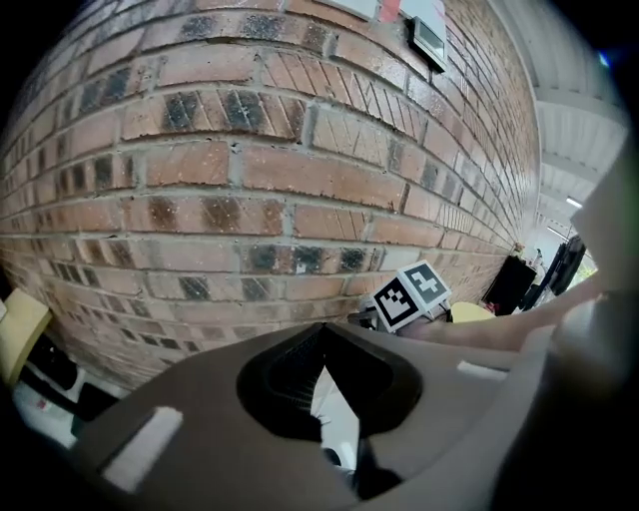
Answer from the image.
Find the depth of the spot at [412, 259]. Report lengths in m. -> 0.309 m
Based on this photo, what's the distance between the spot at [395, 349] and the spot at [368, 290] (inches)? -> 10.1 in
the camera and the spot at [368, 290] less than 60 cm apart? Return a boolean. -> true
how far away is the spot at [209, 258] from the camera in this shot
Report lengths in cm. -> 17.5 cm
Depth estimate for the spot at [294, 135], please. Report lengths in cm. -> 13.8 cm
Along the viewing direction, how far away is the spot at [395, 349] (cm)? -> 6.2 cm
